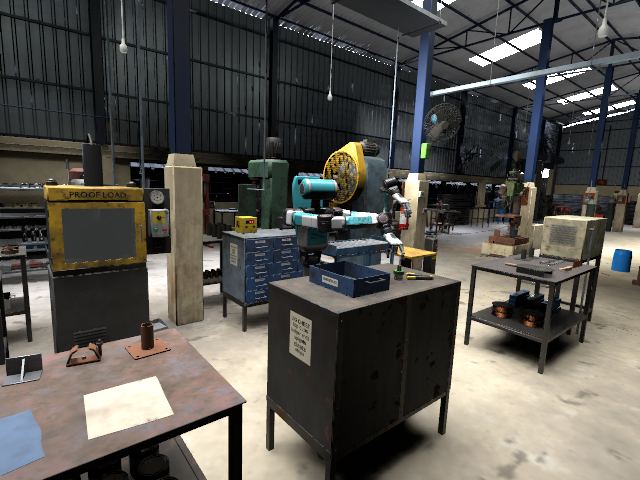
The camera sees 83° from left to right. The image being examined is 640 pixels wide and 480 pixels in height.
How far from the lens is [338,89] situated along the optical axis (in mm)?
10786

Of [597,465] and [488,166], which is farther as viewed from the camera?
[488,166]

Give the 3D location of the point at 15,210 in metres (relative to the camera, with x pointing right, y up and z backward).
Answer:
(-5.433, 0.526, -6.461)

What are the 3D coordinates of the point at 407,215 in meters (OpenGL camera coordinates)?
(0.536, 0.150, -2.217)

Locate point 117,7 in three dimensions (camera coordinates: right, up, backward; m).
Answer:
(-3.943, 4.527, -7.051)

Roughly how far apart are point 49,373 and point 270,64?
9290 mm

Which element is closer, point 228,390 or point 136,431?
point 136,431

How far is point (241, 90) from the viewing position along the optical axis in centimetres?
887.8

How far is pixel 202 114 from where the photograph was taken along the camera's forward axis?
27.456 ft

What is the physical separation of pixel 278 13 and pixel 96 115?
4.963 m

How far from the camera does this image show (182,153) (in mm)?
3564

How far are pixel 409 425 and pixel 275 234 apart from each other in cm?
221.0

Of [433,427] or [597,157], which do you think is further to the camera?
[597,157]

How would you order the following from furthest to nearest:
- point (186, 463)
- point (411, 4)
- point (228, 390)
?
point (411, 4) > point (186, 463) > point (228, 390)

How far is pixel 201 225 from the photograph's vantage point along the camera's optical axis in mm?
3722

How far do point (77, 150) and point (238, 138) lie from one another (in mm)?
3461

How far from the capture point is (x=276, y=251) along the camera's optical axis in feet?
12.257

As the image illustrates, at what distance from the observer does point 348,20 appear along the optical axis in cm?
938.1

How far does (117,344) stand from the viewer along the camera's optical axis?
5.021ft

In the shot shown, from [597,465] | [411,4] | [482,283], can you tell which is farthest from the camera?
[482,283]

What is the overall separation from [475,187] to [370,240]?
18.898 m

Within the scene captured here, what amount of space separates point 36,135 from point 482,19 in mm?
10887

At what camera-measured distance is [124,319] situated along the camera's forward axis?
273.3cm
